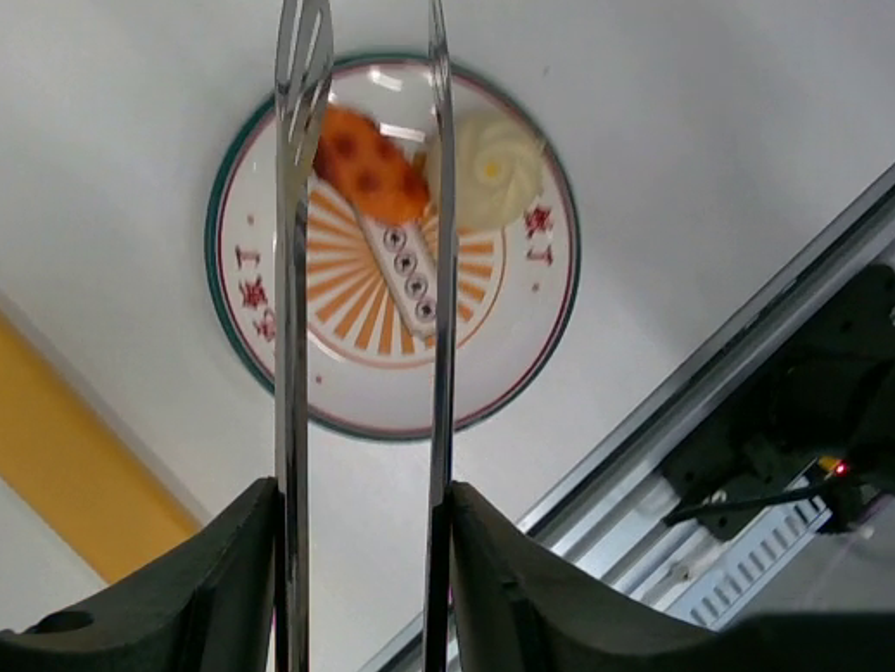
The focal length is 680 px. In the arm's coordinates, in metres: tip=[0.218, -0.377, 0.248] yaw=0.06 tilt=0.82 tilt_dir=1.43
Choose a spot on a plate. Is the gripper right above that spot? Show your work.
Plate: pixel (370, 370)
Spot straight below the gripper: (284, 418)
Offset right in the image ≈ 0.047 m
Offset up in the image ≈ 0.027 m
Image right, in the arm's axes = (cos(yaw), sin(yaw)) = (cos(0.06), sin(0.06)) = (0.998, 0.060)
Image up, in the arm's axes = (-sin(yaw), cos(yaw)) = (-0.060, 0.998)
Move = offset right · image right + offset up · image up = 0.047 · (0.998, 0.060) + 0.027 · (-0.060, 0.998) = (0.045, 0.030) m
Goal = tip + move = (0.218, -0.377) + (0.045, 0.030) = (0.263, -0.347) m
Distance to move = √(0.045² + 0.030²) = 0.054 m
Lined up (within 0.02 m)? 0.054 ≥ 0.02, so no
